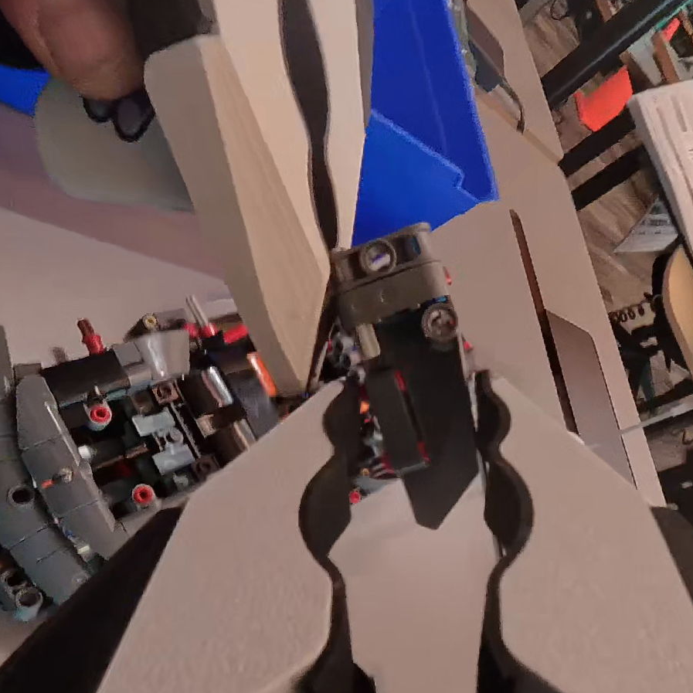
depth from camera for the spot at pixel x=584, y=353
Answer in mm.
636 mm.
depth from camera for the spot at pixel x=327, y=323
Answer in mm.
136 mm.
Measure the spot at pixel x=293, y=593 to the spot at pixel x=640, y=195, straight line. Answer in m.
5.051 m.
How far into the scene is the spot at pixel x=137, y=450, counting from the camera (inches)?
9.1 in.
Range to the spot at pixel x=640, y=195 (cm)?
450.7 cm.
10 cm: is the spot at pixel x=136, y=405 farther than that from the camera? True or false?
True.
